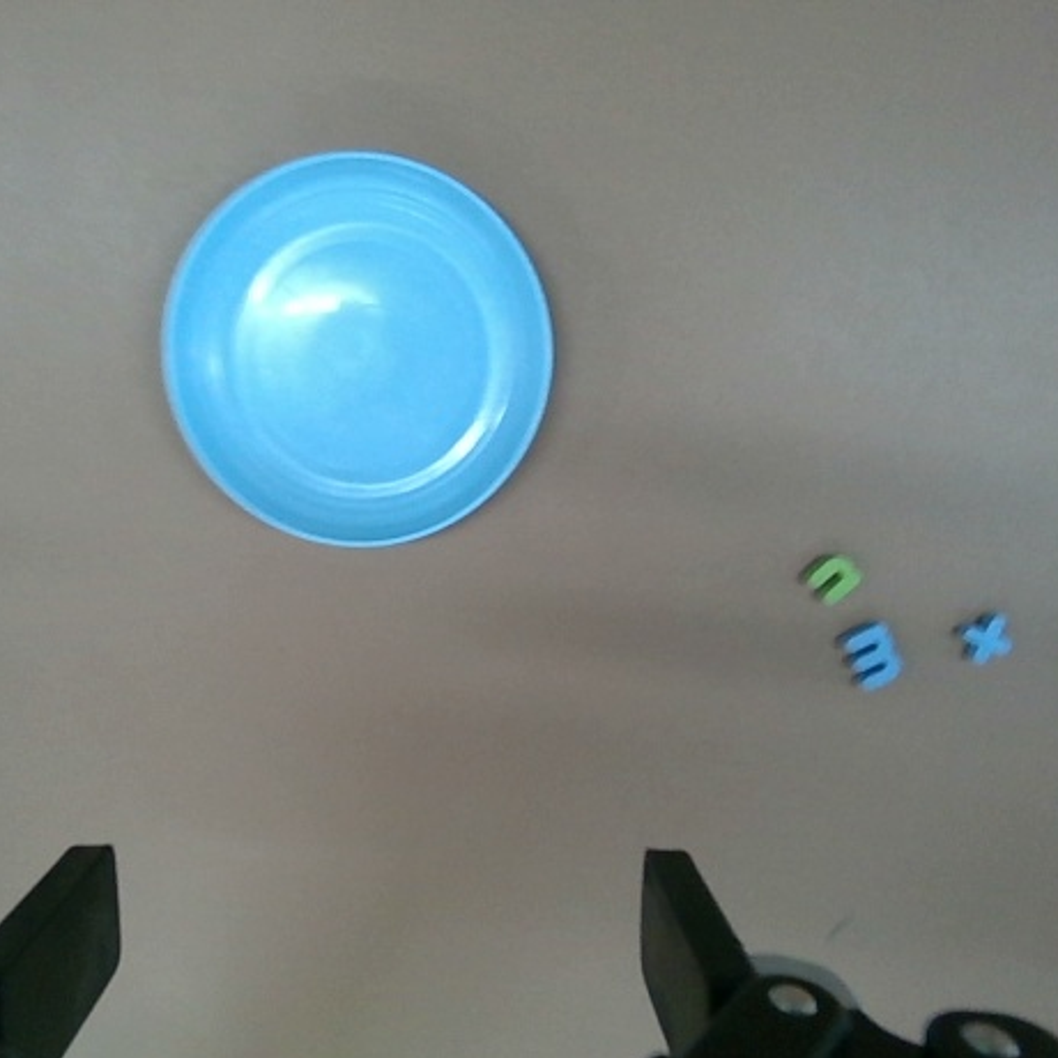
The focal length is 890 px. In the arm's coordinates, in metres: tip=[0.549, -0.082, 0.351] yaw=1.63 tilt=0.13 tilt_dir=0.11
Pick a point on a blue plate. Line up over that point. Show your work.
Blue plate: pixel (359, 316)
Where the gripper would land: (412, 539)
Gap right in the picture ≈ -0.026 m
Gap up in the picture ≈ 0.124 m
Picture right, in the arm's axes = (cos(yaw), sin(yaw)) = (cos(1.63), sin(1.63)) = (-0.059, 0.998)
Picture up, in the arm's axes = (-sin(yaw), cos(yaw)) = (-0.998, -0.059)
Move = gap right × picture right + gap up × picture up = -0.026 × (-0.059, 0.998) + 0.124 × (-0.998, -0.059) = (-0.122, -0.033) m
Goal = tip + move = (0.549, -0.082) + (-0.122, -0.033) = (0.427, -0.115) m
Length of the move = √((-0.122)² + (-0.033)²) = 0.126 m
Already lined up (within 0.02 m)? 0.126 ≥ 0.02, so no
